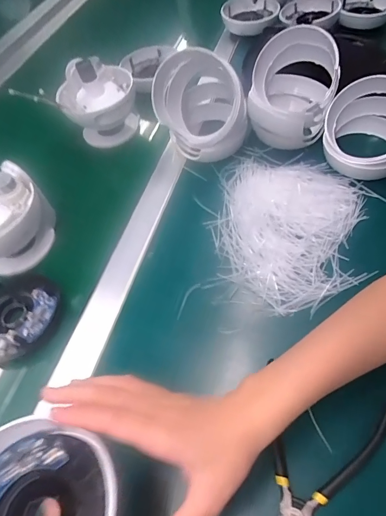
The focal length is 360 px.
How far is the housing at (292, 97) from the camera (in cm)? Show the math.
Endpoints: (294, 25), (294, 149)
Real size ≈ 18.2 cm
Size in pixels = 149 - 25 = 124 px
Depth = focal length * real size / size in pixels = 360 * 18.2 / 124 = 52.8 cm
